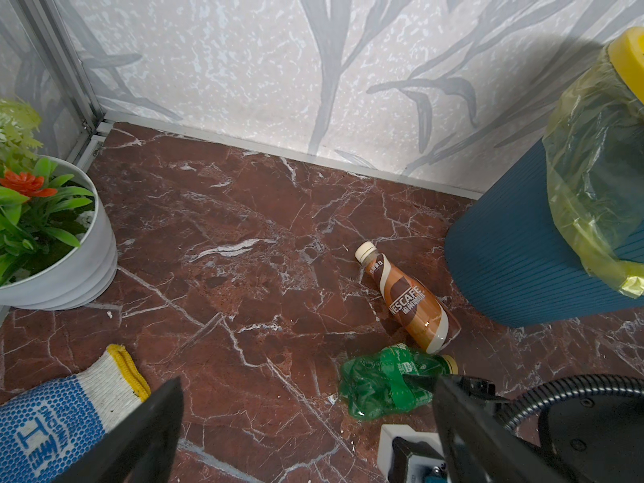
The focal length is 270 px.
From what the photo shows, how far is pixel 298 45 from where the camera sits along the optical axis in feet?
1.255

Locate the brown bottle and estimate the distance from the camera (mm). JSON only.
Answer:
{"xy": [407, 306], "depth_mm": 367}

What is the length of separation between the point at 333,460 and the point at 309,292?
184 mm

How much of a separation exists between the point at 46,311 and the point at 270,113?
401 millimetres

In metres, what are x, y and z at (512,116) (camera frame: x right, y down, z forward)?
(0.327, -0.201, 0.485)

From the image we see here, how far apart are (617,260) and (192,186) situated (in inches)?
20.24

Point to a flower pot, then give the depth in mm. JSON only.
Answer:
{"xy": [60, 267], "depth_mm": 213}

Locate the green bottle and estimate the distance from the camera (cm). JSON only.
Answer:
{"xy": [387, 385], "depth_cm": 32.2}

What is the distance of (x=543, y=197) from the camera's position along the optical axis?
32.8 centimetres

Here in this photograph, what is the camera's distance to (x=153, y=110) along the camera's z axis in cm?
45.9

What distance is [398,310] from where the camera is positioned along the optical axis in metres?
0.376

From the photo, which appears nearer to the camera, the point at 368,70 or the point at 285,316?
the point at 285,316

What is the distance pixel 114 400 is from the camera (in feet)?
0.862

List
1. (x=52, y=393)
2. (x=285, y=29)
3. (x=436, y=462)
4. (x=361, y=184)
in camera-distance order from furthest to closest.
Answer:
(x=361, y=184) → (x=285, y=29) → (x=52, y=393) → (x=436, y=462)

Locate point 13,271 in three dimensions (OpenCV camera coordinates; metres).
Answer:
(-0.234, 0.021, 0.192)

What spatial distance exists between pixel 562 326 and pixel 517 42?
1.425ft

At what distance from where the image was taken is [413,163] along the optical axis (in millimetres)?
566

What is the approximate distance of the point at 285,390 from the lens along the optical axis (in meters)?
0.323

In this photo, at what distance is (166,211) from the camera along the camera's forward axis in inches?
15.02

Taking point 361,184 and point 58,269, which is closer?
point 58,269

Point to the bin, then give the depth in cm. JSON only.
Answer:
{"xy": [550, 251], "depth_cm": 33.1}
